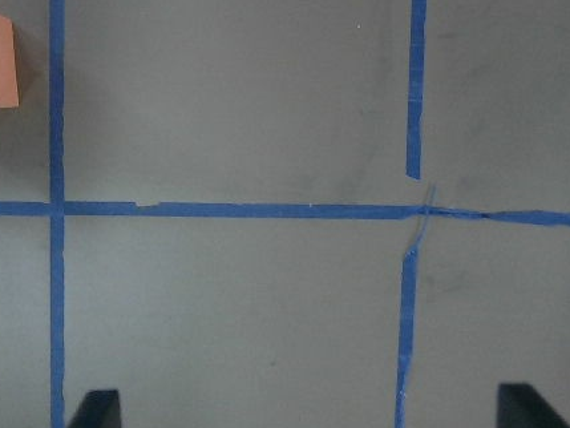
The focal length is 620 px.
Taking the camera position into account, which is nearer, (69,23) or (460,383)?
(69,23)

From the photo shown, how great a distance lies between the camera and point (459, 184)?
1.403 ft

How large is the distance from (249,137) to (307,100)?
4.7cm

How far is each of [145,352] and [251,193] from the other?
5.35 inches

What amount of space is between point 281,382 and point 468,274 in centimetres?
15.1

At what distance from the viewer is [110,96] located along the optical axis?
41.1cm

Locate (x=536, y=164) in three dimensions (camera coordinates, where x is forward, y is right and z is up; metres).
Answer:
(0.427, 0.171, 0.034)

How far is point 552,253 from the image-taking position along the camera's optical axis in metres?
0.437

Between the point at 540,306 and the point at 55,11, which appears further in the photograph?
the point at 540,306

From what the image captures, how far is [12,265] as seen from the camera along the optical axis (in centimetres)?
42.5

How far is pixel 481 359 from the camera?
446 millimetres

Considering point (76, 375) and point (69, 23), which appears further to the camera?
point (76, 375)

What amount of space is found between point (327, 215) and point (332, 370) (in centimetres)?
11.0

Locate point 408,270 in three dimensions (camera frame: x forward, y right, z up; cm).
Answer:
(43.5, 8.5, -3.9)

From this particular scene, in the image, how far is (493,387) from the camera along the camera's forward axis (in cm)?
44.9

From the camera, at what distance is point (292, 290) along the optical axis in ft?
1.425

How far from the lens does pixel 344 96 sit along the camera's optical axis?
1.366ft

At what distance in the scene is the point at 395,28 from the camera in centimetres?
41.1

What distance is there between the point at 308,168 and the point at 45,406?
0.252 meters

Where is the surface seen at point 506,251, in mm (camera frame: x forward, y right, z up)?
(435, 153, -26)

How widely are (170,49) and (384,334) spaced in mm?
246
